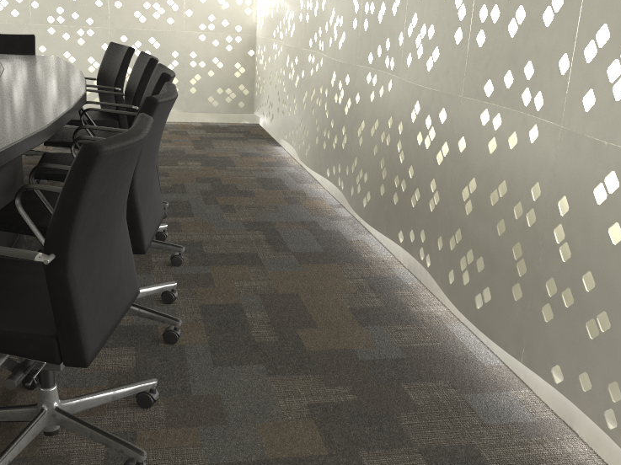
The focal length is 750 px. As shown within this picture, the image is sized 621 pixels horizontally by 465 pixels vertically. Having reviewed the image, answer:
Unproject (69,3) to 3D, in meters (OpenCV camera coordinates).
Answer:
(-1.90, -1.80, 5.92)

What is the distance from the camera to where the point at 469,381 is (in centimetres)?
217

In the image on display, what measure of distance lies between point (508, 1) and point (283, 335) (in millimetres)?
1197

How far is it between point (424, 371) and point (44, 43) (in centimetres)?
487

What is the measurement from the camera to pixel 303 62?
15.2 ft

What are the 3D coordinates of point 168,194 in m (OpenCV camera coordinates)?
(-0.77, -0.21, 4.06)

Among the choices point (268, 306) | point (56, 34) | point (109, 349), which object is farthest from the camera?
point (56, 34)

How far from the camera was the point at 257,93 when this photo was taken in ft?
20.8

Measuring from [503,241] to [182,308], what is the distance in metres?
1.10

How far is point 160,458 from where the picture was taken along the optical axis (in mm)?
1703

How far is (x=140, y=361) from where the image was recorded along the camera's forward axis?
2158 millimetres

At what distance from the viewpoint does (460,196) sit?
96.1 inches

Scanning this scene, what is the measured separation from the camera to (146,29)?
608cm

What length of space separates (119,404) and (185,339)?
436 millimetres

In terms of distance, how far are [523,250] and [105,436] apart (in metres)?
1.19

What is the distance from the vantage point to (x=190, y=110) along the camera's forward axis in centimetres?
636

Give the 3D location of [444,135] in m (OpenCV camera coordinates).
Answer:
(0.45, -0.33, 2.55)

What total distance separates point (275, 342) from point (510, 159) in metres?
0.90

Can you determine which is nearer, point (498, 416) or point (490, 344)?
point (498, 416)

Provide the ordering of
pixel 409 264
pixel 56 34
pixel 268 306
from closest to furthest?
1. pixel 268 306
2. pixel 409 264
3. pixel 56 34

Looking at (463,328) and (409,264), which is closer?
(463,328)

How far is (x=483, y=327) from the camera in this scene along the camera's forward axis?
224 centimetres

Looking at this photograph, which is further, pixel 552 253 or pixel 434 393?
pixel 434 393
